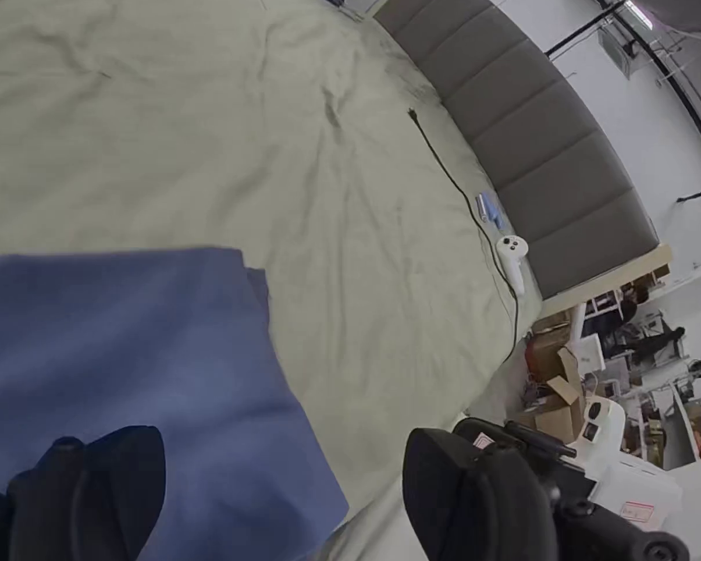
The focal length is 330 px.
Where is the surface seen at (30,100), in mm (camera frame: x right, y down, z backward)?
(-213, -131, -130)

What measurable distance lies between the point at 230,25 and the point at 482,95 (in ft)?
2.41

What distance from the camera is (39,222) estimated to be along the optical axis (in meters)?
0.12

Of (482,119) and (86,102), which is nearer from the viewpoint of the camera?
(86,102)

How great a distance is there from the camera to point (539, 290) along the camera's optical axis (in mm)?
799

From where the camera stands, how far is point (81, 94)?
0.529 feet

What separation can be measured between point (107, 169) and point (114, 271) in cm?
7.5

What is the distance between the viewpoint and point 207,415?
0.509 ft

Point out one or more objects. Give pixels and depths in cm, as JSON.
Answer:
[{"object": "padded grey headboard", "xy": [532, 151], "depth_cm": 75.6}]

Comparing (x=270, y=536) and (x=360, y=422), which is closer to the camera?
(x=270, y=536)

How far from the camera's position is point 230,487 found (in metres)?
0.15

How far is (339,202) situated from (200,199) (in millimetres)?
145

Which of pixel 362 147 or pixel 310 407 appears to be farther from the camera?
pixel 362 147

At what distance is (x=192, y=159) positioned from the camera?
0.702 feet

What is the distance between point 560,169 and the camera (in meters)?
0.72

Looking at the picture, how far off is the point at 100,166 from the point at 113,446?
0.597ft

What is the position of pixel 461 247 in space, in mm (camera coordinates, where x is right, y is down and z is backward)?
(172, -51, -498)

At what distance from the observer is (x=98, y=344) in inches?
4.99
